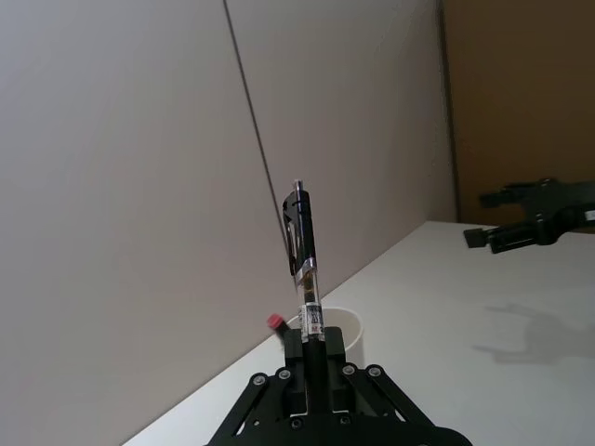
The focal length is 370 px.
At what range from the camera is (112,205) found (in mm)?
414

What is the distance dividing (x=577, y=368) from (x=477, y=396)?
0.391 feet

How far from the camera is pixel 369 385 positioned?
0.141 meters

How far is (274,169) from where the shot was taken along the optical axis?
566mm

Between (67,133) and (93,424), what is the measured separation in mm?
327

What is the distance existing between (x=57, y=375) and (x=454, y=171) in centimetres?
93.1

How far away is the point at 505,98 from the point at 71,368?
0.895m

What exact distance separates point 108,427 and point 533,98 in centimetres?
91.1

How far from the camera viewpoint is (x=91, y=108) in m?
0.390

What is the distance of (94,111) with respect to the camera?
0.393 metres

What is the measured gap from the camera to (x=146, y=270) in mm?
446

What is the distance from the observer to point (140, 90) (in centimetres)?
42.3

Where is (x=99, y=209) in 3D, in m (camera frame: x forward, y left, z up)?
(0.404, 0.222, 0.009)

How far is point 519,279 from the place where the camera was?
591mm

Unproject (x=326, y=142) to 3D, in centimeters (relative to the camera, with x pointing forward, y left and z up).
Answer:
(63.6, -4.7, 13.0)

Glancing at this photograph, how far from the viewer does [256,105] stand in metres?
0.531

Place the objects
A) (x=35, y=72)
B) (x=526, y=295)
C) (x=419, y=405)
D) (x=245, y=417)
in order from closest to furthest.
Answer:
1. (x=245, y=417)
2. (x=35, y=72)
3. (x=419, y=405)
4. (x=526, y=295)

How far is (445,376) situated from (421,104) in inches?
23.88

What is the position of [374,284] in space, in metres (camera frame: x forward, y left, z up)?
(0.659, -0.134, -0.121)

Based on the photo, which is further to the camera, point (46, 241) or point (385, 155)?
point (385, 155)

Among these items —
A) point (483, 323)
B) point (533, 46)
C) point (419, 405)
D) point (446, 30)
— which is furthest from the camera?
point (446, 30)

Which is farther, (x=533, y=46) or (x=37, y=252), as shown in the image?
(x=533, y=46)

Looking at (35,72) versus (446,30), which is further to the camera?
(446,30)
